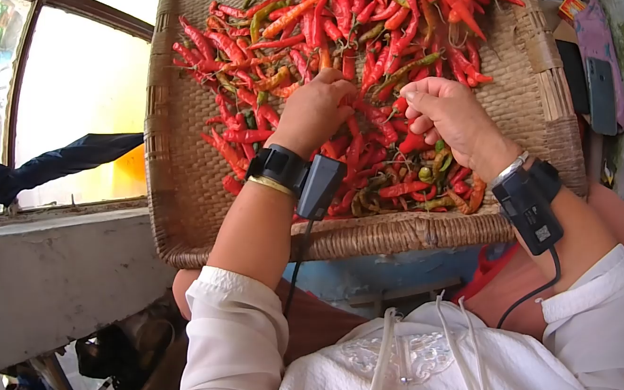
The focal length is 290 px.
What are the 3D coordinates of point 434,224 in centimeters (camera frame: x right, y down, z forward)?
(13.0, 3.2, 29.0)

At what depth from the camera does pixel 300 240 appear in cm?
32.8

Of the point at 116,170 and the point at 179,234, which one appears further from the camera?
the point at 116,170

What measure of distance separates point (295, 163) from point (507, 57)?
31.0 cm

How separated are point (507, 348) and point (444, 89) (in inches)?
10.47

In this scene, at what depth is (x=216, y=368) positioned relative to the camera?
0.208m

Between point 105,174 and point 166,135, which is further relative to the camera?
point 105,174

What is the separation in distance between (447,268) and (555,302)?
47.7 cm

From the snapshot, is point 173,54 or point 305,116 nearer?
point 305,116

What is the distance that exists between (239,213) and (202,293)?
9.2cm

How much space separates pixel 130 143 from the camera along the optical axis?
0.715 meters

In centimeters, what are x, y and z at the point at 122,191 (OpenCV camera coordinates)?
(-66.5, -0.2, 85.7)

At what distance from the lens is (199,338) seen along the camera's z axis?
236 mm

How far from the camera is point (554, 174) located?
0.191 m

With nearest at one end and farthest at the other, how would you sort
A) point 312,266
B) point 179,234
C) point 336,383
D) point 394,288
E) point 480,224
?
point 336,383, point 480,224, point 179,234, point 394,288, point 312,266

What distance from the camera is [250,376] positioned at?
0.212 meters

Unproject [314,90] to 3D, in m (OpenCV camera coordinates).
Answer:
(0.001, -0.122, 0.324)

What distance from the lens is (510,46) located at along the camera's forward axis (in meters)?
0.278

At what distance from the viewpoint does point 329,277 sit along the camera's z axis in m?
0.766

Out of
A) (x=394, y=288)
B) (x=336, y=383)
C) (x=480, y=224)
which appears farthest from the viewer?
(x=394, y=288)

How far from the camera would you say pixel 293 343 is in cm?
38.2

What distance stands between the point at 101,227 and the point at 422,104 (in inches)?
28.08

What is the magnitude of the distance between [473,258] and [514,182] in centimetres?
55.3
